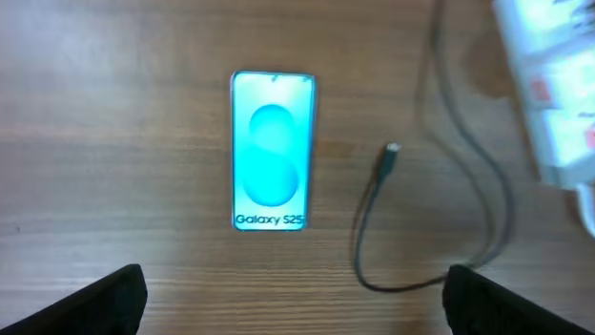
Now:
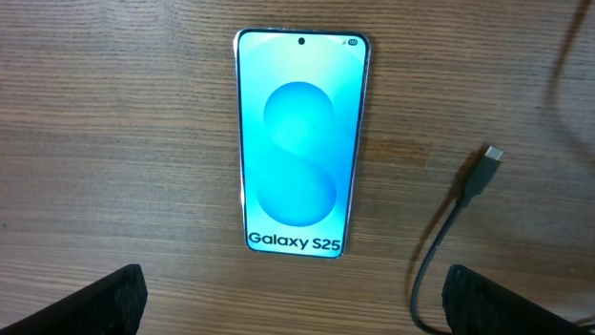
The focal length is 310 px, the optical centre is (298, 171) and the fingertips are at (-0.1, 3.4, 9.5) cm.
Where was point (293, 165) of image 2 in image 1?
[268, 159]
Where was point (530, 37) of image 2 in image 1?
[402, 79]
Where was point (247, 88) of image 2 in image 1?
[238, 109]
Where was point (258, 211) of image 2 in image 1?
[243, 196]
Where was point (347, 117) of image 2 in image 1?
[303, 127]
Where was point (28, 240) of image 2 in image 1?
[39, 240]
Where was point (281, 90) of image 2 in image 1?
[260, 110]
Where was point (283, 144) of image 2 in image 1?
[262, 145]
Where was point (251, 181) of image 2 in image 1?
[238, 173]
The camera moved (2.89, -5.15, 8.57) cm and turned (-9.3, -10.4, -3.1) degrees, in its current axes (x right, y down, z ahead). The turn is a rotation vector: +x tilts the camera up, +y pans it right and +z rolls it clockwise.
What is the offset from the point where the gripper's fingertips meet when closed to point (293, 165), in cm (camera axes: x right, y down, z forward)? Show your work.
Same point in image 1: (268, 159)
Lens distortion: small
With the camera's turn undone = (268, 159) rotated by (9.3, 10.4, 3.1) degrees = (327, 108)
Disparity in y = 108 - 165 = -57 px
Pixels from centre = 108 - 171 = -63 px
Depth = (focal length · move down - pixels from centre · move ahead) / disparity = (310 · (-5.15) - (-63) · 8.57) / (-57) = (-1596.5 - (-539.91)) / (-57) = -1056.59 / (-57) = 18.5 cm
Right of the camera = (x - centre x) · depth / focal length = (293 - 298) · 18.5 / 310 = -0.3 cm
Down from the camera = (y - centre y) · depth / focal length = (165 - 171) · 18.5 / 310 = -0.4 cm
Offset = (right, down, depth) - fingertips = (-0.3, -0.4, 18.5) - (-0.1, 3.4, 9.5) = (-0.2, -3.8, 9.0) cm
Between the fingers? no
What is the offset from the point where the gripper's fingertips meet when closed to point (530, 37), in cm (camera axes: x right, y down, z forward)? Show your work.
Same point in image 1: (402, 79)
Lens distortion: small
With the camera's turn undone = (402, 79) rotated by (9.3, 10.4, 3.1) degrees = (487, 18)
Disparity in x = 487 - 530 = -43 px
Pixels from centre = 487 - 298 = 189 px
Depth = (focal length · move right - pixels from centre · move ahead) / disparity = (310 · 2.89 - 189 · 8.57) / (-43) = (895.9 - 1619.73) / (-43) = -723.83 / (-43) = 16.8 cm
Right of the camera ≈ 12.8 cm
Down from the camera ≈ -7.4 cm
Offset = (right, down, depth) - fingertips = (12.8, -7.4, 16.8) - (-0.1, 3.4, 9.5) = (12.9, -10.8, 7.3) cm
Between the fingers? no
